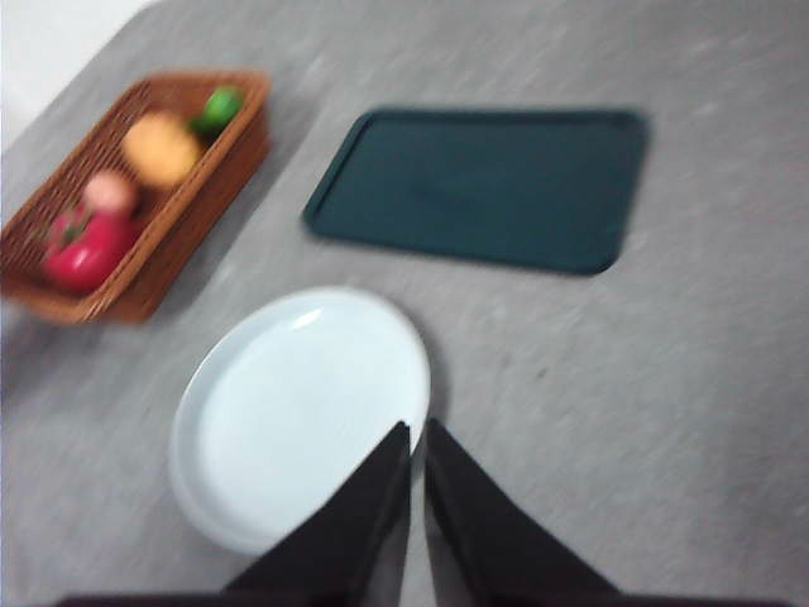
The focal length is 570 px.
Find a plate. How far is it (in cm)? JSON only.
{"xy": [305, 386], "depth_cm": 40.7}
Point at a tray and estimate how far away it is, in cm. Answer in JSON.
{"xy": [178, 215], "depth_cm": 47.7}
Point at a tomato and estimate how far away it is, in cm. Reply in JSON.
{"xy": [85, 245], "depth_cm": 48.9}
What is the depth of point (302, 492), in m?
0.363
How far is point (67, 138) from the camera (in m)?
0.732
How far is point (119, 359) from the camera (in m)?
0.483
